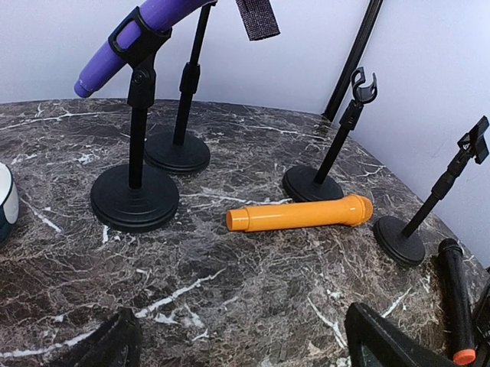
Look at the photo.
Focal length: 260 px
1. If a spotlight crossed the photo starting at the right edge, would it light the orange microphone at x=351, y=210 before or after lighting the centre?
before
2. Which side edge of the image, left or right, would the purple microphone at x=161, y=14 reach if pushed sideways along the longest route out?
right
3. In a mirrored, selfie-style preview of this shot, which way from the purple microphone at x=161, y=14 is the orange microphone at x=351, y=210: left or right?
left
4. To stretch a string straight from the camera to one object, which needs the longer string, the purple microphone at x=161, y=14 or the orange microphone at x=351, y=210?
the orange microphone
5. If your eyes travel up the frame, which of the orange microphone at x=351, y=210 or the purple microphone at x=161, y=14 is the final one they meet?
the purple microphone
6. For which would a laser rangefinder at the camera measure a longer light flight time: the purple microphone at x=161, y=14 or the orange microphone at x=351, y=210?
the orange microphone
